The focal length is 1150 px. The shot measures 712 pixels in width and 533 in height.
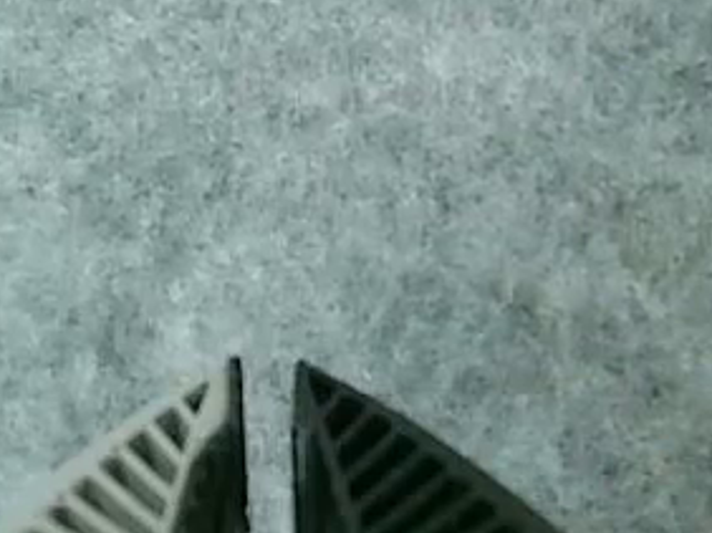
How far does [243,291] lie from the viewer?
177mm

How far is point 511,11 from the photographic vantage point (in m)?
0.188

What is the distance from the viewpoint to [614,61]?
19.0cm

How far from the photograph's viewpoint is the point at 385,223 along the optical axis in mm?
182

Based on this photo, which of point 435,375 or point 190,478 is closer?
point 190,478

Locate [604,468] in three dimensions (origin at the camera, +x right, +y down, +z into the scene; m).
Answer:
(0.040, 0.032, 0.185)

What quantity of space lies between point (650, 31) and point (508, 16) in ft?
0.080

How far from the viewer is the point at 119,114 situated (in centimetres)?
17.7

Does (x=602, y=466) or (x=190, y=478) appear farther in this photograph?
(x=602, y=466)

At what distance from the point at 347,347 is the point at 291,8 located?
5.5 cm

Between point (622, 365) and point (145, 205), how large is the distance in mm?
80

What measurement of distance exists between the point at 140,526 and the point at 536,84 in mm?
109

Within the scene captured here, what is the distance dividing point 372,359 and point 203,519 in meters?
0.069

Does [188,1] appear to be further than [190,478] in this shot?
Yes

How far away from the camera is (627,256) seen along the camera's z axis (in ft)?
0.615

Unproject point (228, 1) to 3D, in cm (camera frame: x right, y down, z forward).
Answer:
(-2.0, -4.2, 18.1)

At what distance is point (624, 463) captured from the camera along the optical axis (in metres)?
0.185

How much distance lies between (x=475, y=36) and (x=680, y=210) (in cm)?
4.4

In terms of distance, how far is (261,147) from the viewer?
0.590 ft

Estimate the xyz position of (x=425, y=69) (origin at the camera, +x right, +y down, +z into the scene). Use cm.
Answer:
(1.1, -3.2, 18.5)

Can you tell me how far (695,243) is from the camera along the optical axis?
19.0cm
